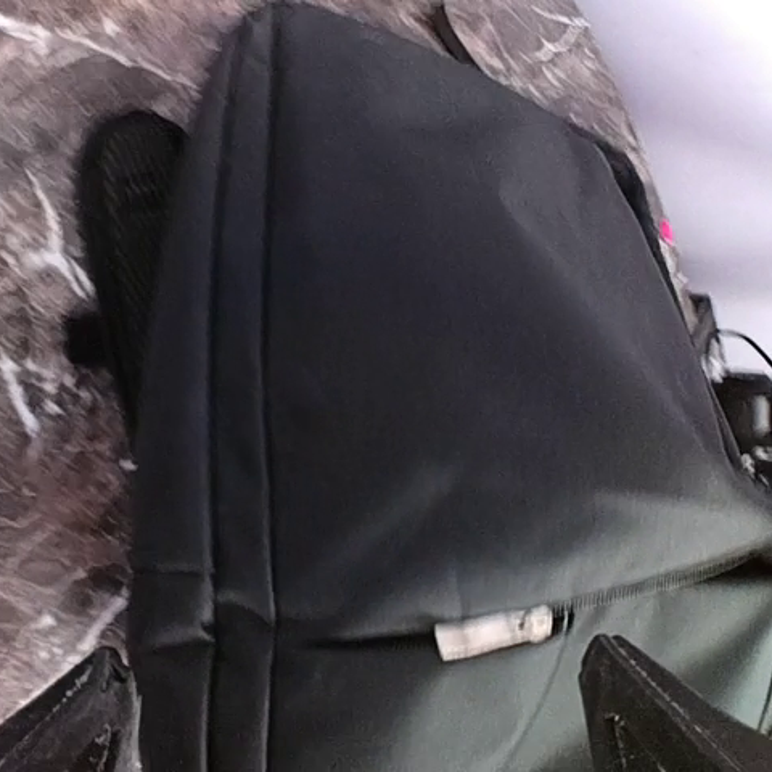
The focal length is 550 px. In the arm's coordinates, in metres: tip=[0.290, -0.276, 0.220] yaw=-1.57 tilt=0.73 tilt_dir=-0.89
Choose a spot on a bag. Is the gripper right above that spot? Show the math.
Bag: pixel (436, 457)
Where the gripper would land: (224, 582)
Offset right in the picture ≈ 0.059 m
Offset up in the picture ≈ 0.034 m
Picture right, in the arm's axes = (cos(yaw), sin(yaw)) = (cos(-1.57), sin(-1.57)) = (0.001, -1.000)
Picture up, in the arm's axes = (-sin(yaw), cos(yaw)) = (1.000, 0.001)
Move = offset right × picture right + offset up × picture up = 0.059 × (0.001, -1.000) + 0.034 × (1.000, 0.001) = (0.034, -0.059) m
Goal = tip + move = (0.290, -0.276) + (0.034, -0.059) = (0.324, -0.335) m
Length of the move = √(0.034² + (-0.059)²) = 0.068 m
Lined up (within 0.02 m)? 0.068 ≥ 0.02, so no
